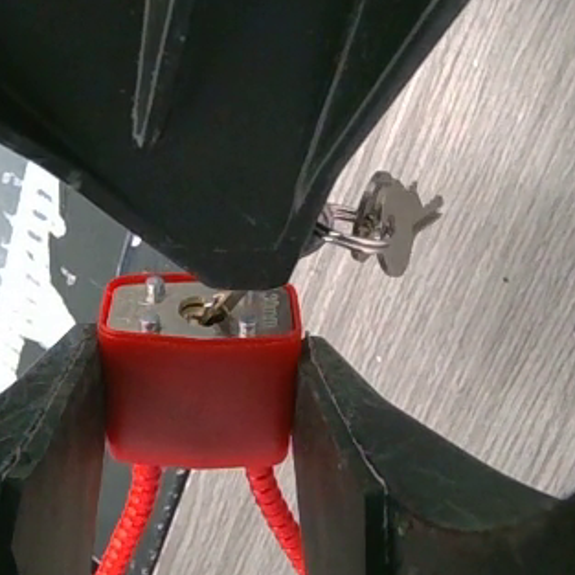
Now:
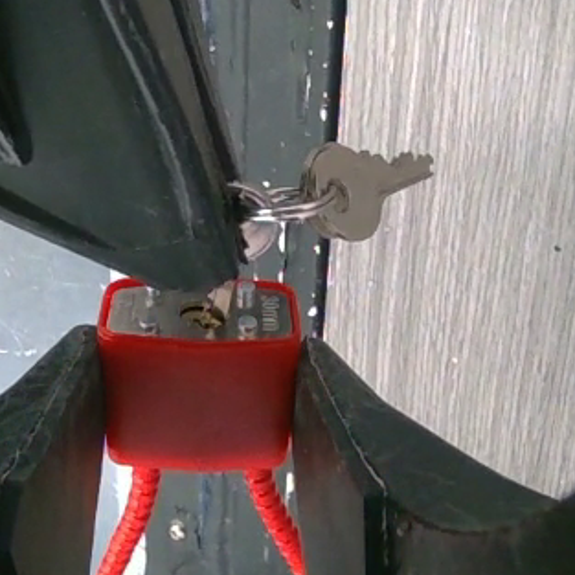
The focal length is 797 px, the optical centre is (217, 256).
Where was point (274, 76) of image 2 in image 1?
hidden
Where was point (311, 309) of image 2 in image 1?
hidden
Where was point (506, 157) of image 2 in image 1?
[480, 187]
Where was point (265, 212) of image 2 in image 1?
moved
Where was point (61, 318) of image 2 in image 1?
out of view
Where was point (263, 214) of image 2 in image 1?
moved
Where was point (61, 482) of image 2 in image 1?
on the gripper
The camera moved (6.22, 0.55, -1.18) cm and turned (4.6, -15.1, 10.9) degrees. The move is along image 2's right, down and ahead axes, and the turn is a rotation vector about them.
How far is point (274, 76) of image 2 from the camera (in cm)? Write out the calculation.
Match in image 1: hidden, so can't triangulate
Depth by eye ≈ 31.1 cm
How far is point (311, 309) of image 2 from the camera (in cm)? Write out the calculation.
Match in image 1: hidden, so can't triangulate
Depth by eye ≈ 32.9 cm
